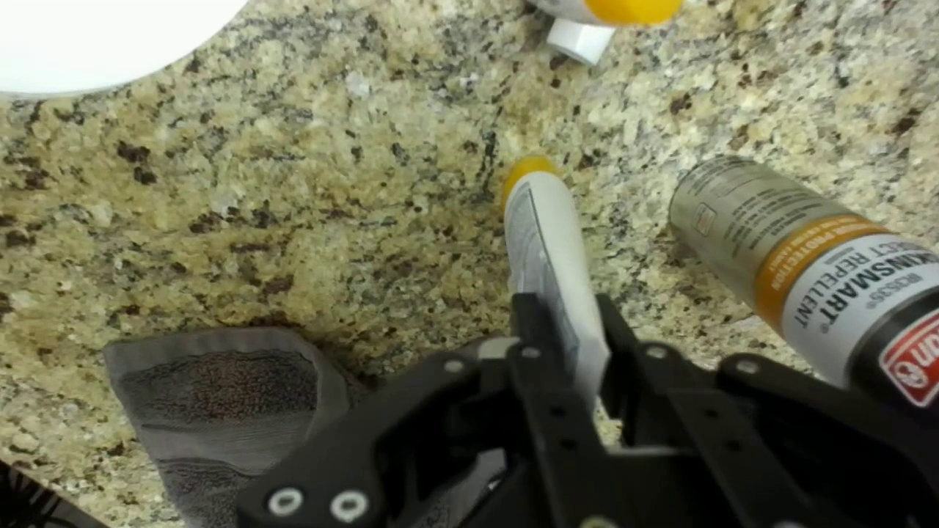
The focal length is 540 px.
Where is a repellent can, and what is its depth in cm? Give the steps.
Location: (807, 270)
Edge pixels: (786, 341), (852, 213)
Span in the image = √((852 - 786)² + (341 - 213)²) = 144 px
Physical span ≈ 5.2 cm
Distance = focal length × physical span / span in the image = 540 × 5.2 / 144 = 19.5 cm
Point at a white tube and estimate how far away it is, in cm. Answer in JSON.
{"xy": [561, 242], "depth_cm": 16.4}
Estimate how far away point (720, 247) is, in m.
0.229
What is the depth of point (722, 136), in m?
0.255
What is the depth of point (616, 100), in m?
0.242
